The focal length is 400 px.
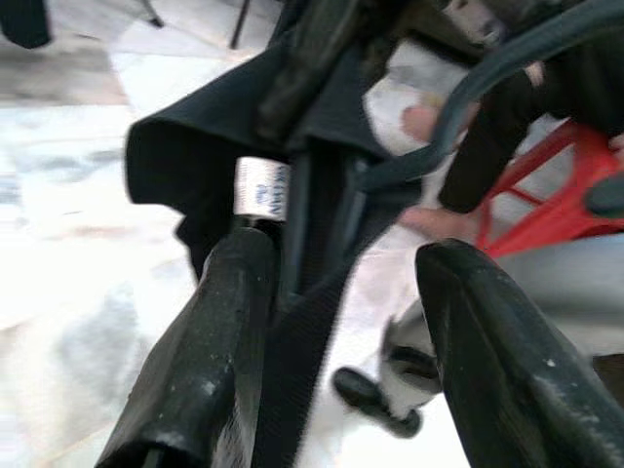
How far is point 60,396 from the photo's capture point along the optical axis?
0.699 m

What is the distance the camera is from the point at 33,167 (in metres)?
0.919

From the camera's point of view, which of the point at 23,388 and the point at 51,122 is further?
the point at 51,122

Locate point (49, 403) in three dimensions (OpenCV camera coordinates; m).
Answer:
(-0.470, 0.298, 0.690)

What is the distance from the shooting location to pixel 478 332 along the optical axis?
0.219ft

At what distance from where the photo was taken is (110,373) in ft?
2.415

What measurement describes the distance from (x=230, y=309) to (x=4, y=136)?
117.4cm

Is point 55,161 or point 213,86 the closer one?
point 213,86

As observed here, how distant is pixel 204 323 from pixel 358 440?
0.803 metres

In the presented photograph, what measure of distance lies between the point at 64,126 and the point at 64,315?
1.665 feet

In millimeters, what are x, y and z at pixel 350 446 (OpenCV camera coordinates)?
(65, 405, 750)

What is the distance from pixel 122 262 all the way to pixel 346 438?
0.590 meters

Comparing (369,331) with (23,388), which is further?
(369,331)

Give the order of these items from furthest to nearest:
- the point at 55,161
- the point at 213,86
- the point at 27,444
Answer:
the point at 55,161 > the point at 27,444 > the point at 213,86

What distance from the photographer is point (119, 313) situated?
2.617 feet

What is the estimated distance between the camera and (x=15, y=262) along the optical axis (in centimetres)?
80.5

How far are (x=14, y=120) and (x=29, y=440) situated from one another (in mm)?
748

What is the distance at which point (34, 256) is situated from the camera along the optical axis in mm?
820

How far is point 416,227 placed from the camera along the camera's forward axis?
1102 millimetres

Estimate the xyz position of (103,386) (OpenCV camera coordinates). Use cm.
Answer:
(-39.2, 28.1, 72.3)

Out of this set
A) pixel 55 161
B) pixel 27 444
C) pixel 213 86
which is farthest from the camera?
pixel 55 161

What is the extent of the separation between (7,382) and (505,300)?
2.909 ft

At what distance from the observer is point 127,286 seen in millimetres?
831
